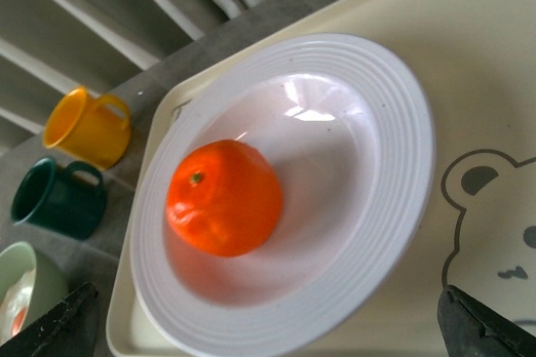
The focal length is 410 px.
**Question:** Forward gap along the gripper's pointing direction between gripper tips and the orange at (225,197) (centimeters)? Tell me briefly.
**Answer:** The orange at (225,197) is 13.0cm ahead.

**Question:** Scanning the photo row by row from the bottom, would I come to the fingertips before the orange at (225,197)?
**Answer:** Yes.

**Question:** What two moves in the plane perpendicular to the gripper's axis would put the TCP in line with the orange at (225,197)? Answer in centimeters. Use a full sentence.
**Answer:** It's 1.4cm to the left and 4.4cm down in the gripper's frame.

